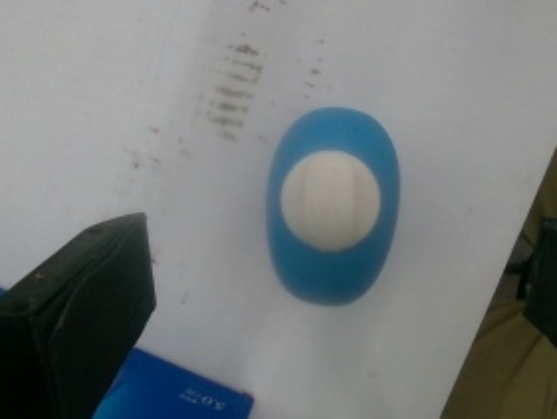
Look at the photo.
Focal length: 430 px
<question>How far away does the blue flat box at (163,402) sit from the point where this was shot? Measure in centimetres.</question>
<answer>31.5 cm</answer>
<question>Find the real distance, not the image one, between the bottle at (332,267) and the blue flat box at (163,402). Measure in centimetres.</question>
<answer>22.2 cm</answer>
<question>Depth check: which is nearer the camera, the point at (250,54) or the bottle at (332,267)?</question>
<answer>the bottle at (332,267)</answer>
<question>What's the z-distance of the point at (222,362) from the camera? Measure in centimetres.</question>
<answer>35.2 cm</answer>
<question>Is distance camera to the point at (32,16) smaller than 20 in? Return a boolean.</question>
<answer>true</answer>
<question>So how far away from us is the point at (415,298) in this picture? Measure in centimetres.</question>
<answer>32.5 cm</answer>
